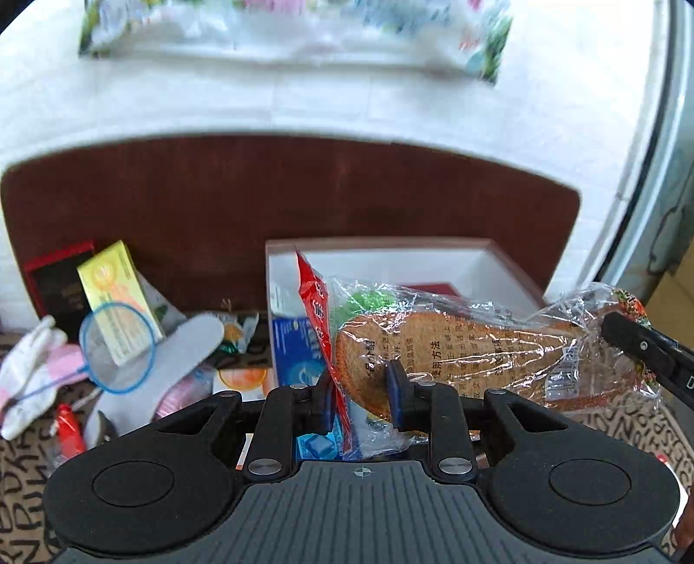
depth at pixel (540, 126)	0.380 meters
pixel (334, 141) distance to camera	0.300 meters
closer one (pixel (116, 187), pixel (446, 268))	Pixel (116, 187)
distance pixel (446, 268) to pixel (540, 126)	0.267 meters
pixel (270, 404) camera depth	0.087 meters
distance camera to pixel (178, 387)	0.271 meters
